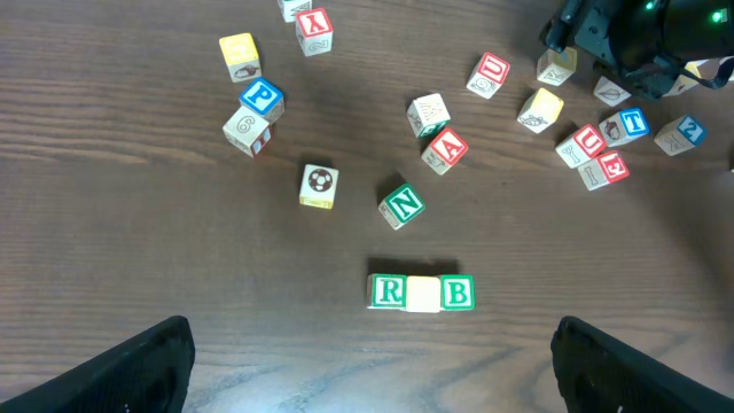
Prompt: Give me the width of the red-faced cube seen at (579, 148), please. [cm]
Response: 3.0cm

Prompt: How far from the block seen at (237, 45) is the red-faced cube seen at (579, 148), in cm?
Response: 35.5cm

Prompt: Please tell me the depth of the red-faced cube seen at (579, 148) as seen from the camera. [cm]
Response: 38.5cm

